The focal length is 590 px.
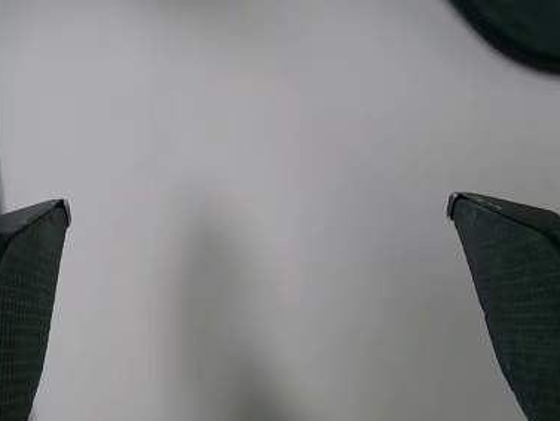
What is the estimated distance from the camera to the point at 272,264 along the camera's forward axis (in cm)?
15.0

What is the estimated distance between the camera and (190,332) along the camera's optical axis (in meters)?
0.142

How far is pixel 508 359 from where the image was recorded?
0.091 metres

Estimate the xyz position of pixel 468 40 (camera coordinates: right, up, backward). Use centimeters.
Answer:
(5.9, 5.4, -19.1)

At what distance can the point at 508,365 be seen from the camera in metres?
0.091

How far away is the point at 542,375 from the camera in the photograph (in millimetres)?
82

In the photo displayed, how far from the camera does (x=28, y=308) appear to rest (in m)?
0.078

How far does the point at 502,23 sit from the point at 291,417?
0.447ft

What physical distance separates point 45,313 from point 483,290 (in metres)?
0.069

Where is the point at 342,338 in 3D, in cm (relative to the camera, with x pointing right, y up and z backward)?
(1.4, -2.9, -14.0)

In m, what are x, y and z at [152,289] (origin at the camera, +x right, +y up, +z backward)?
(-0.032, -0.020, -0.147)

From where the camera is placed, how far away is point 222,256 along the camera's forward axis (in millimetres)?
152

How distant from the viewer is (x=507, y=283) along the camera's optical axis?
9.1 centimetres

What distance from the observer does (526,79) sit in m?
0.181

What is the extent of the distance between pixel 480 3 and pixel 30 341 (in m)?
0.174
